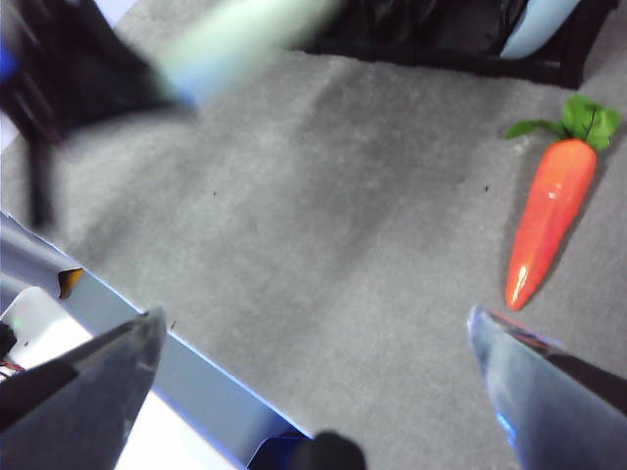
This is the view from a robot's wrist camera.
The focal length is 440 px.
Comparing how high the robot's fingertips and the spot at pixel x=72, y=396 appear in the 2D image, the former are higher.
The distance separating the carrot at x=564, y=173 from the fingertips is 28.6 centimeters.
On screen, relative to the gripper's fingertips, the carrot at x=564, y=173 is higher.
